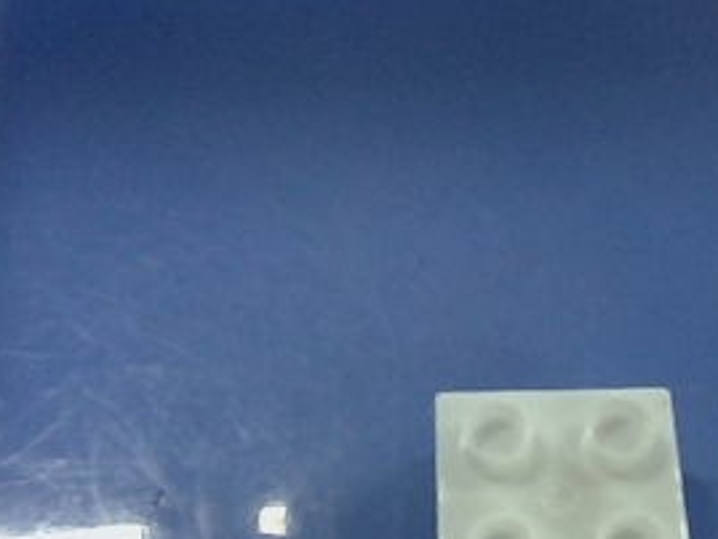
Query: i need the depth for the blue tray at column 270, row 118
In metres, please.
Result: 0.219
Query: Point column 342, row 6 to the blue tray at column 270, row 118, how far in metres?
Result: 0.029
Query: Measure the straight-line distance from point column 447, row 100 to point column 407, row 516. In metres, please.
Result: 0.078
Query: Estimate the distance that separates point column 617, row 57 and point column 465, row 340. In metres, please.
Result: 0.065
Query: Judging by depth only, is point column 342, row 6 nearer to the viewer than point column 676, row 233?
Result: No
